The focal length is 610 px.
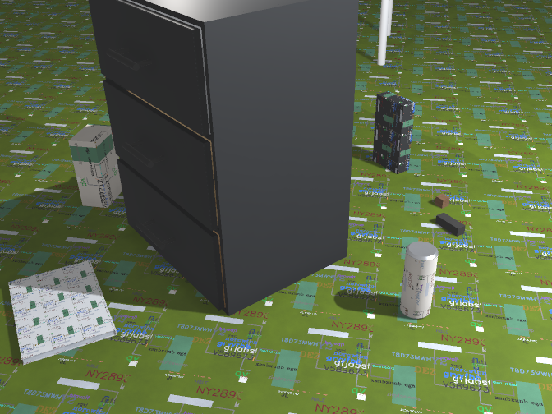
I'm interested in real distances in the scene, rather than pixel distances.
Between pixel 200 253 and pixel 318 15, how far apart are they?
0.442 m

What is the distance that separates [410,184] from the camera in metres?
1.478

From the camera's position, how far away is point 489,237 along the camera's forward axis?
127.7 cm

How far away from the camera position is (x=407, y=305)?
1062 millimetres

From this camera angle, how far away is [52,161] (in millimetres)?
1630

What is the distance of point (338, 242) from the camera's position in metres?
1.197

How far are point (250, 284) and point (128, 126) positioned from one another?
1.222 feet

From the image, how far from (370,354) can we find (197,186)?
39.2 cm

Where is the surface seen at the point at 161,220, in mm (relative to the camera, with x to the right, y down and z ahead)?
(-219, 26, 1167)

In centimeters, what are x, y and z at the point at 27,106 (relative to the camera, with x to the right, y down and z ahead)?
(-80.0, -32.4, 197.1)

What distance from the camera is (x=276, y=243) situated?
42.81 inches

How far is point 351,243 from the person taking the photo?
1.272 meters

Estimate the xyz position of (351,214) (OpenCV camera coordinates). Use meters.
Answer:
(0.170, 0.017, 1.367)

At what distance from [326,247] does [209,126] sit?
0.387 meters

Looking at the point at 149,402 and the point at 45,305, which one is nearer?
the point at 149,402

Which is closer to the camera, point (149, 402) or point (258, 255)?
point (149, 402)

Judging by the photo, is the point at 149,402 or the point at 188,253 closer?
the point at 149,402

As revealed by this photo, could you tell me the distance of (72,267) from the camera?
3.947 feet

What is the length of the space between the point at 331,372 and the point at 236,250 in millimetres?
252

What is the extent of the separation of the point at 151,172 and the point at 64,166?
58.0 centimetres

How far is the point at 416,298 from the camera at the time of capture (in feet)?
3.423
